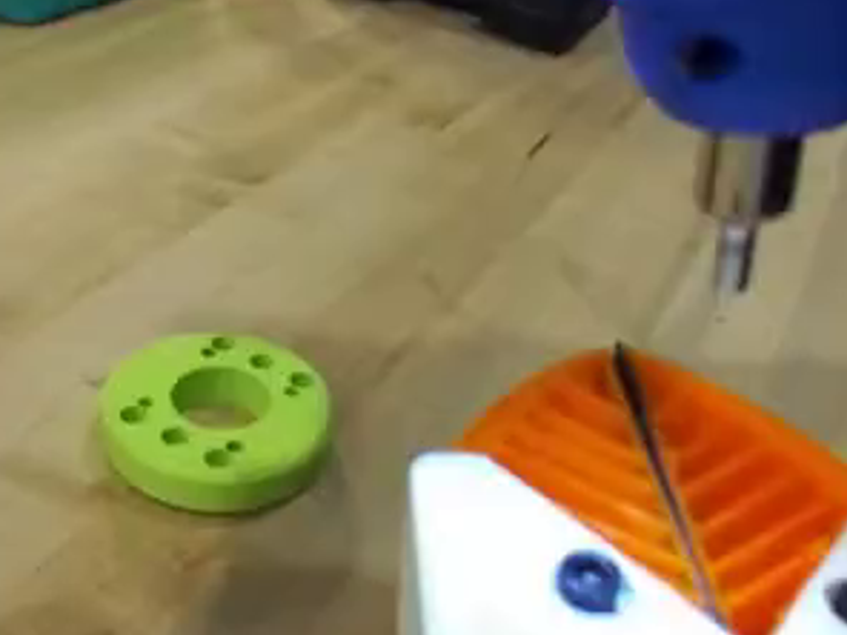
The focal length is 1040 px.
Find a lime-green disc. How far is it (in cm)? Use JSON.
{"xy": [216, 410], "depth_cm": 42.3}
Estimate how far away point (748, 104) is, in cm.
11.3
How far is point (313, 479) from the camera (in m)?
0.403
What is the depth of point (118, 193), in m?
0.563
